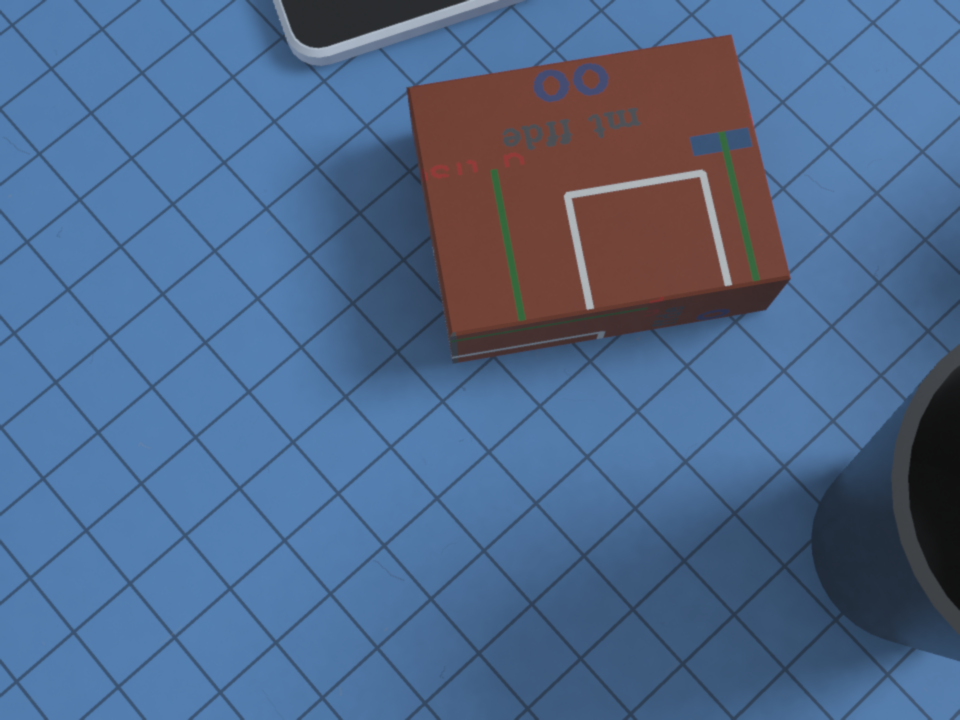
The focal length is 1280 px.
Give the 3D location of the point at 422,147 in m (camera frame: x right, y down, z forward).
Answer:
(-0.015, -0.054, 0.324)

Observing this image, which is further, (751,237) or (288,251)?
(288,251)

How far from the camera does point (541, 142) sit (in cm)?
32.4

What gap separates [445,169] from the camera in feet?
1.059

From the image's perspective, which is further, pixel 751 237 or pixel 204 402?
pixel 204 402

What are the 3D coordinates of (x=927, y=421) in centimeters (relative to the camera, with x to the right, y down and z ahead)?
(10.3, 1.4, 29.5)

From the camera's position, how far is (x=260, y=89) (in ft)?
1.183

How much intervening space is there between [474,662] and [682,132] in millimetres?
144

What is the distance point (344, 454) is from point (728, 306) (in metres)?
0.108

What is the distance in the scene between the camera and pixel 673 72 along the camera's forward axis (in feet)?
1.078

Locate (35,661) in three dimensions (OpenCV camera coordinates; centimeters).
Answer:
(-11.3, 7.6, 32.4)

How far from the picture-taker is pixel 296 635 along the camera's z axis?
1.068ft

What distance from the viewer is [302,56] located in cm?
35.8

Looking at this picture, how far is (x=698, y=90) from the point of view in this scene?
0.328 meters

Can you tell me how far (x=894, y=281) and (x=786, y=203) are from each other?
3.6 centimetres

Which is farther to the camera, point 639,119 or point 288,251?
point 288,251

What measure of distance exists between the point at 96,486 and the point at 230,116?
0.109 metres

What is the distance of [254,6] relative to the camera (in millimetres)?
367

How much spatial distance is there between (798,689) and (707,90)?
0.154 m

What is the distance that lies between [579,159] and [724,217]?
3.9cm

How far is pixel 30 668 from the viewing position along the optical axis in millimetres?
324
